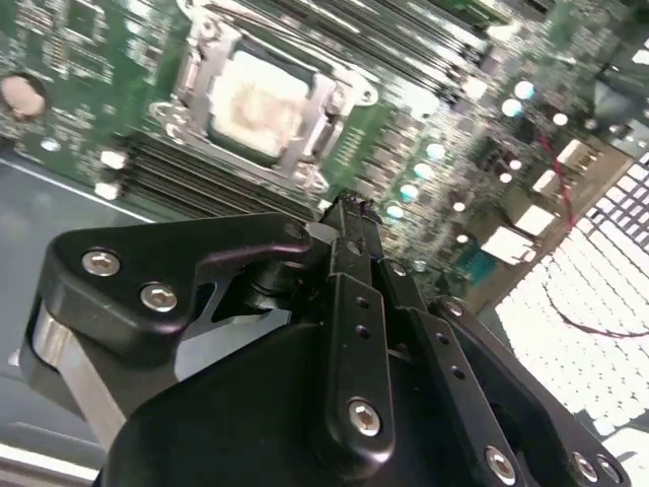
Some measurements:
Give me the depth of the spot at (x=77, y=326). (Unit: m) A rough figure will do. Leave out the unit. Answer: 0.07
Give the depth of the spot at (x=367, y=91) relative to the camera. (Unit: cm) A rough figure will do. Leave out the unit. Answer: 20
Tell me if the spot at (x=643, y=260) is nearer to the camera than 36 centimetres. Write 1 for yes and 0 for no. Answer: 1
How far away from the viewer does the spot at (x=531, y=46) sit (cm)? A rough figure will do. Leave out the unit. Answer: 19
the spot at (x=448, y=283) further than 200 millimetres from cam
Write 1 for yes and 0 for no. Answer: 1
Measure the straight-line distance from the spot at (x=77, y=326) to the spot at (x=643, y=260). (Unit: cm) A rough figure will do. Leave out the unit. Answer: 19
